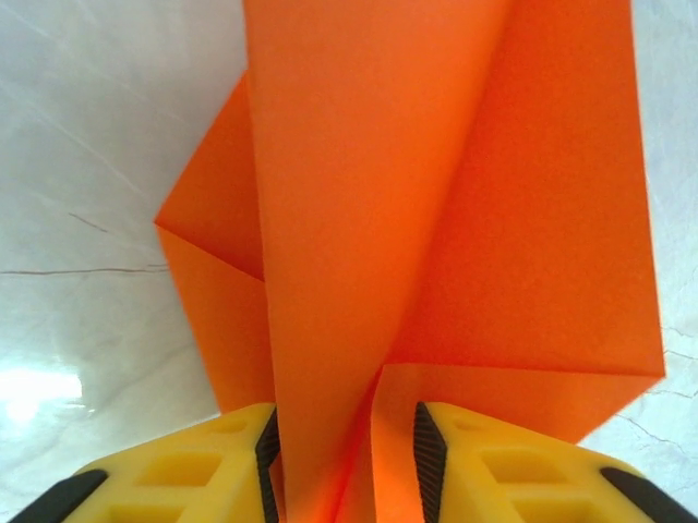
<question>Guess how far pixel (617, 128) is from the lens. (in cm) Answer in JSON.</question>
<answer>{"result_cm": 9.6}</answer>
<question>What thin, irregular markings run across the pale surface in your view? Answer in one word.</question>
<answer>Veins</answer>
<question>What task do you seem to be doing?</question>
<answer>I seem to be handling or folding a sheet of orange paper.</answer>
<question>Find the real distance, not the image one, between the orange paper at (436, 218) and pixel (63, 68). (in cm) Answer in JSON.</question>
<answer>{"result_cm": 7.7}</answer>
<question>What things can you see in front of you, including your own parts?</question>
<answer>Folded orange paper, pale surface, yellow-and-black gripper fingers</answer>
